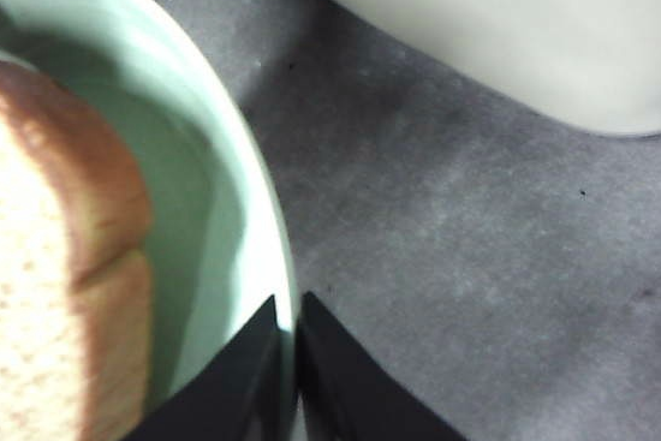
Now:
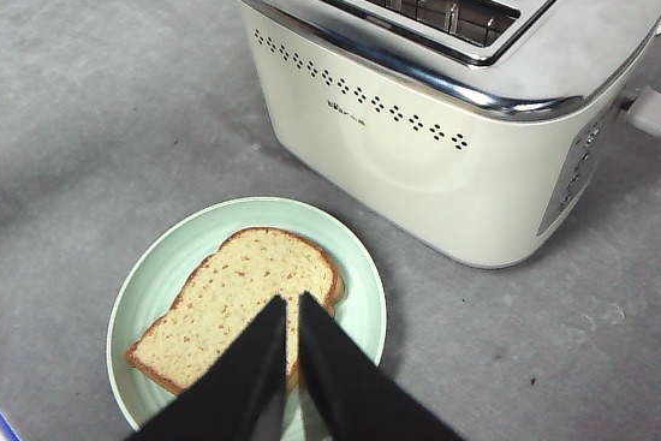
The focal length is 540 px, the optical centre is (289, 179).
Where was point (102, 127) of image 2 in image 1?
out of view
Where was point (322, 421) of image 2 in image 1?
on the gripper
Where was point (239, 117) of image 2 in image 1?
out of view
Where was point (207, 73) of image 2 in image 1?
out of view
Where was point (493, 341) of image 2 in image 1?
[637, 265]
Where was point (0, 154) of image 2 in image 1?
out of view
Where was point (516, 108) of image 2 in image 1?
out of view
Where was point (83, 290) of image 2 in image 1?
hidden
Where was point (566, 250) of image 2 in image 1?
out of view
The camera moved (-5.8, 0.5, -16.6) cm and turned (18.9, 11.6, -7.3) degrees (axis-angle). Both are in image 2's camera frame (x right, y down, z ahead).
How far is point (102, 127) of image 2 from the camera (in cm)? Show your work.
In image 1: out of view, so can't triangulate
Depth: about 56.0 cm
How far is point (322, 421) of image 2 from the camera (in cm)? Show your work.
In image 1: it moves with the camera, so can't triangulate
Depth: about 8.7 cm
